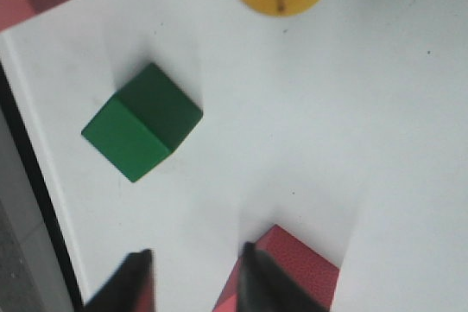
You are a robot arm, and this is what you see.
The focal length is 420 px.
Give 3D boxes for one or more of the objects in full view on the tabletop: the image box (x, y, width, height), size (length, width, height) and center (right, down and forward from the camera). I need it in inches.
green block: [82, 64, 120, 118]; [1.9, 1.8, 2.0]; [-2.2, -0.9, 10.7] in

